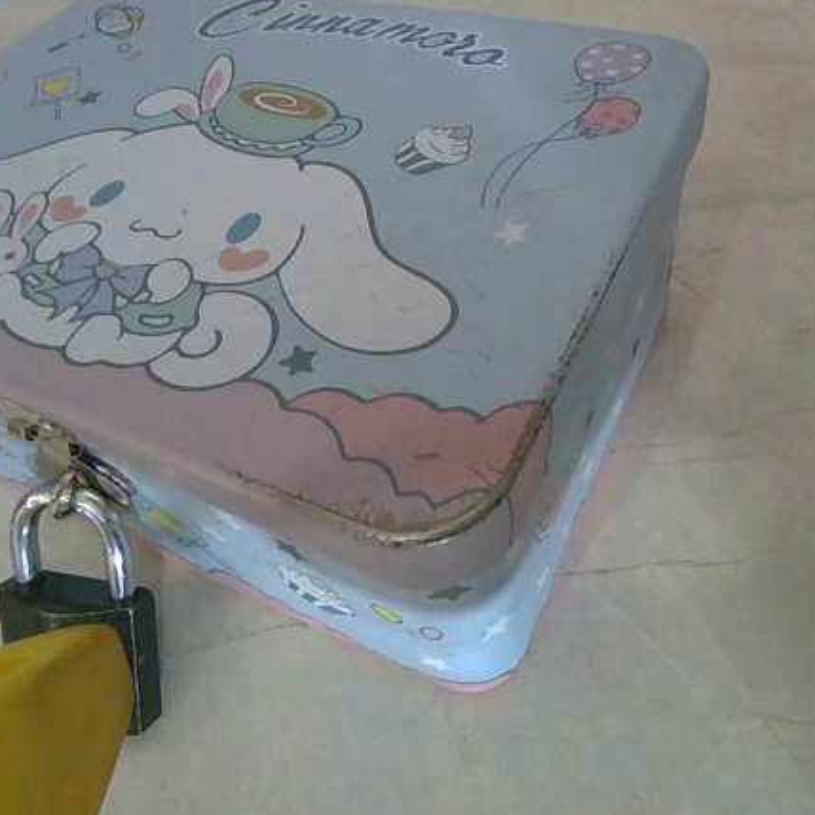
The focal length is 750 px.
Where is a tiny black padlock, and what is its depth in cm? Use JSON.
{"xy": [40, 599], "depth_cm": 14.4}
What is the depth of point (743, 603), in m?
0.159
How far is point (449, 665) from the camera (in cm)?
14.3
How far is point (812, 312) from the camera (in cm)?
20.8
